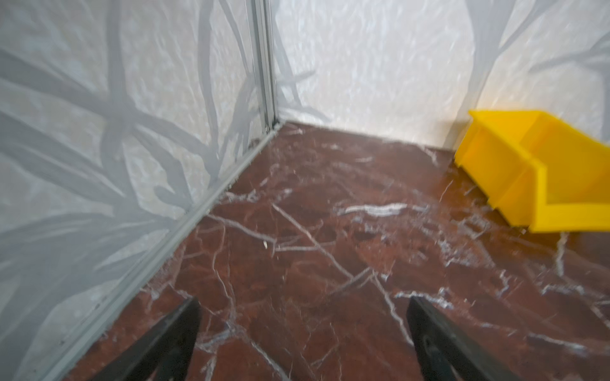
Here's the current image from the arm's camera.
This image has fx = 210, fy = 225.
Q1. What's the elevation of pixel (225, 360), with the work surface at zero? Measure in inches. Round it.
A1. About 0 inches.

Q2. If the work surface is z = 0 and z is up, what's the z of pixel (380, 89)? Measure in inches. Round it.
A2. About 3 inches.

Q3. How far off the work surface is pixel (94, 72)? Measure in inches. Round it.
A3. About 6 inches.

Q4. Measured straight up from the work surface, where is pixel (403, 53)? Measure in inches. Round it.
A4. About 5 inches.

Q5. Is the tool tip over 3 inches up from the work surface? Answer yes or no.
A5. Yes.

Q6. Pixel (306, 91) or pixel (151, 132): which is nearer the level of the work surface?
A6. Pixel (306, 91).

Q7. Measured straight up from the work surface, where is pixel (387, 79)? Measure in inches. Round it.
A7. About 3 inches.

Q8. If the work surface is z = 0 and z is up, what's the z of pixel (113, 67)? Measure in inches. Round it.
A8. About 6 inches.

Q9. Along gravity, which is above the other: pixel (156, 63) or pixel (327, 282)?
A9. Pixel (156, 63).

